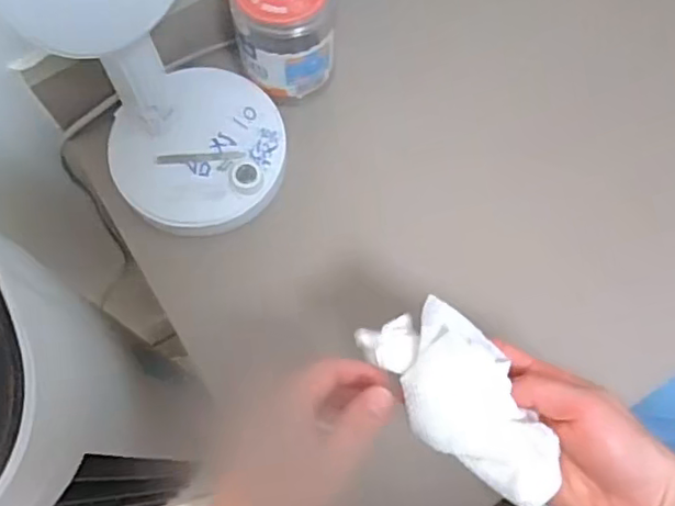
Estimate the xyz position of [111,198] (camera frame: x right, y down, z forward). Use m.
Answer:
(-0.189, -0.046, 0.550)

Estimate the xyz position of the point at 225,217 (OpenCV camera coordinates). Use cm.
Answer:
(-9.2, -2.9, 54.2)

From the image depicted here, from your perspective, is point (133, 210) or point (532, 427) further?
point (133, 210)

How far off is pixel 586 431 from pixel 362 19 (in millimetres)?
411

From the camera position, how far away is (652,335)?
556 mm

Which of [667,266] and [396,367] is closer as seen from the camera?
[396,367]

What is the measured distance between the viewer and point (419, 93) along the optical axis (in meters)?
0.605

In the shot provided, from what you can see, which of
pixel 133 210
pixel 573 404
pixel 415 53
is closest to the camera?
pixel 573 404

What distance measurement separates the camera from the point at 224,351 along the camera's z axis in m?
0.586

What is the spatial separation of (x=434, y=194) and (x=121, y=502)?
14.37 inches

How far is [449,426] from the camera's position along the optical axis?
37.8 centimetres

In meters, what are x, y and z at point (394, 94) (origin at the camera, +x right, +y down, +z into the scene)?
(0.052, -0.144, 0.608)

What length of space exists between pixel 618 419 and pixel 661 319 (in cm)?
23.1

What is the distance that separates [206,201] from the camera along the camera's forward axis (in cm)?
54.4

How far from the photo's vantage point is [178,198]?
54.4 centimetres

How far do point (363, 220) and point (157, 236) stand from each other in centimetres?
18.1

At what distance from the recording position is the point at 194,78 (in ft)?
1.895

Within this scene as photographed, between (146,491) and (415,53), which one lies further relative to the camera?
(415,53)

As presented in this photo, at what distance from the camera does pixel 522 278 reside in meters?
0.571

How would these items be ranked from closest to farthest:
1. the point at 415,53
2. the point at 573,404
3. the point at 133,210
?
the point at 573,404 < the point at 133,210 < the point at 415,53

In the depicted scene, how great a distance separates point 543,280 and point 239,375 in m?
0.274

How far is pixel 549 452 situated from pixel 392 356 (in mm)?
98

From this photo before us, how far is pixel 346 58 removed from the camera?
613mm
